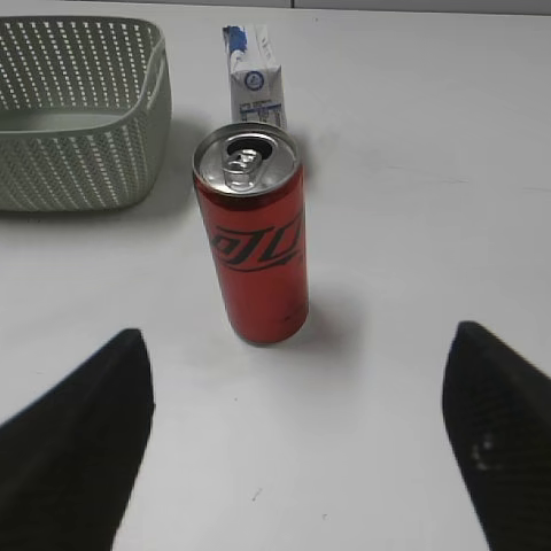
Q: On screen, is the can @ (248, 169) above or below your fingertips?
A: above
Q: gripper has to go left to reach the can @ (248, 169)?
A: yes
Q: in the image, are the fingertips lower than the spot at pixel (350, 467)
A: no
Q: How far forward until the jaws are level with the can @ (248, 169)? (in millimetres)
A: 159 mm
